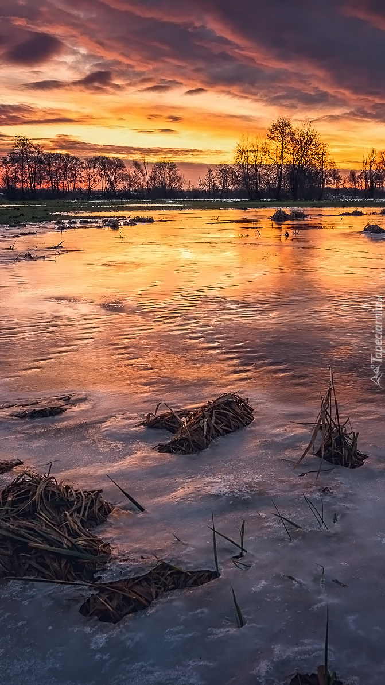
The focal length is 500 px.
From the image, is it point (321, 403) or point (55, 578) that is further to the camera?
point (321, 403)

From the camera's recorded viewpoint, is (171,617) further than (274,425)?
No

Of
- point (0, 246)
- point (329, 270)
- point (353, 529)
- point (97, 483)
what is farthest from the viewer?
point (0, 246)

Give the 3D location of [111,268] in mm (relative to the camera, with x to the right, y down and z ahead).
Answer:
(-2170, -1972, 13188)

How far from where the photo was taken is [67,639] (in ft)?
6.41

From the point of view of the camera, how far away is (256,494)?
2.89m

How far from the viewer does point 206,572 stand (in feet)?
7.48

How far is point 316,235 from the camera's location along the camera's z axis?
2262cm

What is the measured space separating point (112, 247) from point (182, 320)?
40.7 feet

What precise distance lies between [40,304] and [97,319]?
1712 mm

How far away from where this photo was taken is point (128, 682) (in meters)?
1.79

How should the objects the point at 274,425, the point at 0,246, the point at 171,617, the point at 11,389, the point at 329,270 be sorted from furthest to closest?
the point at 0,246, the point at 329,270, the point at 11,389, the point at 274,425, the point at 171,617

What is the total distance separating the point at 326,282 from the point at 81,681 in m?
9.61

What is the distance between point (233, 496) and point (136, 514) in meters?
0.57

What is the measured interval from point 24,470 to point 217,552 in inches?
54.4

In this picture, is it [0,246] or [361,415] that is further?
[0,246]

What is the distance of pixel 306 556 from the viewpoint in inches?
91.9

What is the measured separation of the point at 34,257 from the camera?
1523cm

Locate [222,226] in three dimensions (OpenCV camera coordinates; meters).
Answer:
(1.75, -6.79, 29.00)

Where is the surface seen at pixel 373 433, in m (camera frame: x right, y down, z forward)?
(1.32, 0.66, 3.61)

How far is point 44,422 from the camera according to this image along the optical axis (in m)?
3.98

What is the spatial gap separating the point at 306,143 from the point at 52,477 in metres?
79.8

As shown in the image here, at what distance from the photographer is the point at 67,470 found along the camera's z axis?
3234 millimetres
